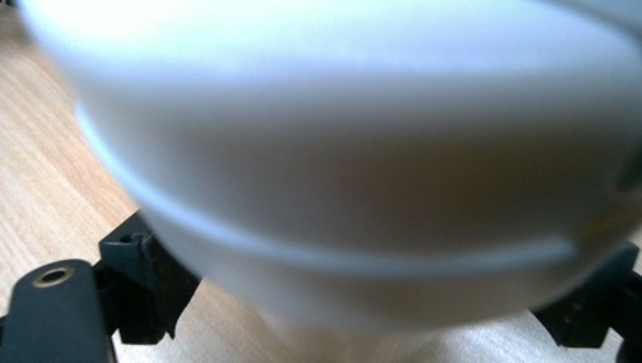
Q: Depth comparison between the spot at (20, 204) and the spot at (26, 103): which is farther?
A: the spot at (26, 103)
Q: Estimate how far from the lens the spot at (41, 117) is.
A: 19.7 centimetres
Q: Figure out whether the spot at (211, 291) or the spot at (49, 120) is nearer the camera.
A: the spot at (211, 291)
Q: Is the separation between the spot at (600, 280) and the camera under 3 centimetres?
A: no
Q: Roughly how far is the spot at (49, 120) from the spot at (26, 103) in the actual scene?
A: 2.8 centimetres
